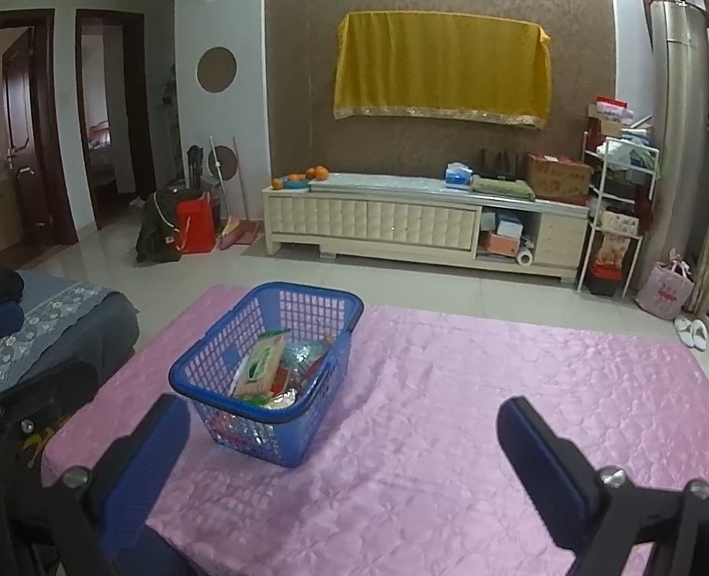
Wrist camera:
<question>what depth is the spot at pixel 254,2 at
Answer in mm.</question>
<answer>Estimated at 1637 millimetres.</answer>
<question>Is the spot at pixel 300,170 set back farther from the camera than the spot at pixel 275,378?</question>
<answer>Yep</answer>
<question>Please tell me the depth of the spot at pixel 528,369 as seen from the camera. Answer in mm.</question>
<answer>566 millimetres or so.</answer>
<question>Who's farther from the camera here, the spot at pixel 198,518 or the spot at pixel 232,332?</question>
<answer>Farther: the spot at pixel 232,332</answer>
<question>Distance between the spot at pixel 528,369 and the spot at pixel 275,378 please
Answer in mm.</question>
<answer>~411 millimetres</answer>
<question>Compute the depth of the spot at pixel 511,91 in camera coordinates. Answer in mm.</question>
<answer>The depth is 1585 millimetres.</answer>
